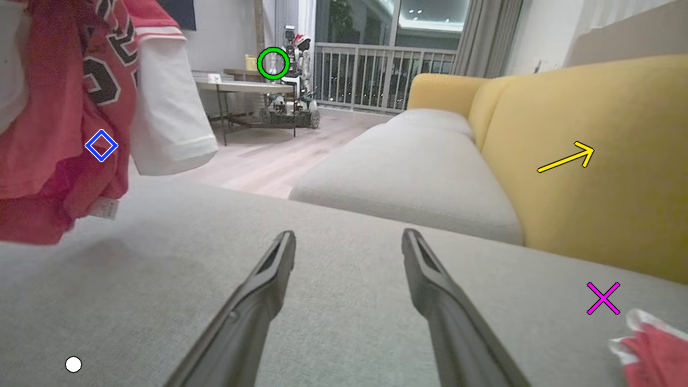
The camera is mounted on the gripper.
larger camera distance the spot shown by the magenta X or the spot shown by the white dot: The spot shown by the magenta X.
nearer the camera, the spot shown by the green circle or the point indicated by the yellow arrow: The point indicated by the yellow arrow.
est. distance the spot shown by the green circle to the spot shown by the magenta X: 3260 millimetres.
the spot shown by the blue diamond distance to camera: 241 millimetres.
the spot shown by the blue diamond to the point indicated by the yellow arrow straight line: 698 millimetres.
